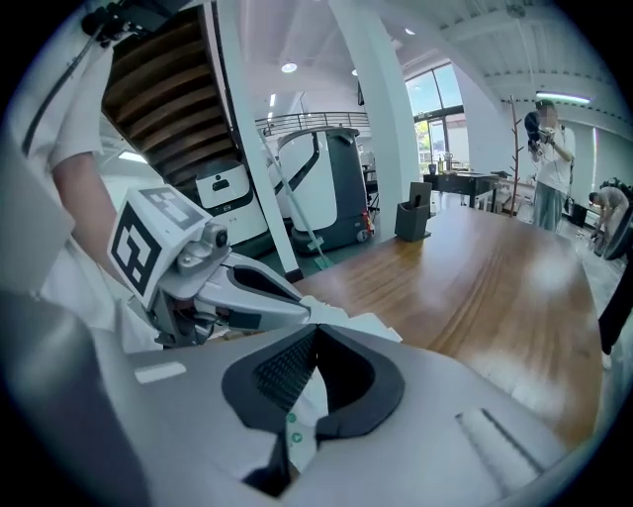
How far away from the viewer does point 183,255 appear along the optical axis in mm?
93

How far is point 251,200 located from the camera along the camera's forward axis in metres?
1.40

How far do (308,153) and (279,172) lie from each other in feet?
1.25

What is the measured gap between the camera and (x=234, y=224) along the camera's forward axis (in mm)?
1367

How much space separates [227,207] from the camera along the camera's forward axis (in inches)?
50.70

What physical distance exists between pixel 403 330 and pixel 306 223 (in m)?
0.84

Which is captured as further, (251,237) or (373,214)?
(373,214)

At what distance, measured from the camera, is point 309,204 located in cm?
115.7

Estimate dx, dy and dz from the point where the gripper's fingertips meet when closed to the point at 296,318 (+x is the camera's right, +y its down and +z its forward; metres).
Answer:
(-0.014, 0.009, 0.022)

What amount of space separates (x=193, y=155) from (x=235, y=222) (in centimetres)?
144.3

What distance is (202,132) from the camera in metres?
1.34

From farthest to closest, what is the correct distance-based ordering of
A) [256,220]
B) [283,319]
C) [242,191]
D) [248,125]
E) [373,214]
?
1. [373,214]
2. [256,220]
3. [242,191]
4. [248,125]
5. [283,319]

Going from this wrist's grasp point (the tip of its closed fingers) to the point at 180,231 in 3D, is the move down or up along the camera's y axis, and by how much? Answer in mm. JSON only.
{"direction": "up", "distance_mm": 68}

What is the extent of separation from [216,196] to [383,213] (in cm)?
150.7

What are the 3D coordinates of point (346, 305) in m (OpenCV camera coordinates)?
(0.052, 0.101, 0.264)

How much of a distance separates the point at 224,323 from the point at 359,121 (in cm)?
792.2

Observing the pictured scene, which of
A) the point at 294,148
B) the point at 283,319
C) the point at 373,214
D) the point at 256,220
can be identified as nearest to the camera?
the point at 283,319

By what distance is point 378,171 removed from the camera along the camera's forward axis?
0.98 m

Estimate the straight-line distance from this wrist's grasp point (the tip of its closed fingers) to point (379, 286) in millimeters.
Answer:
221

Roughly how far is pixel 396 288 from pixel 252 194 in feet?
5.14

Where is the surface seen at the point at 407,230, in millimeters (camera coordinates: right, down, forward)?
(266, -61, 403)

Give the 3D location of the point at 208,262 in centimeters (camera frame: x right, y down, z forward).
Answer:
(-9.7, 1.1, 11.3)

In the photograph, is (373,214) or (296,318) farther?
(373,214)

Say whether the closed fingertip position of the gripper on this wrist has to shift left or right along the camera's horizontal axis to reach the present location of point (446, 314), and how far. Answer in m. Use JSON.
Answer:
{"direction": "right", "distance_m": 0.214}

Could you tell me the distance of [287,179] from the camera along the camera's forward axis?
3.627 feet

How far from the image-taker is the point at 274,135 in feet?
16.35

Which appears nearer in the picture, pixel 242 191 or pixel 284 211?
pixel 242 191
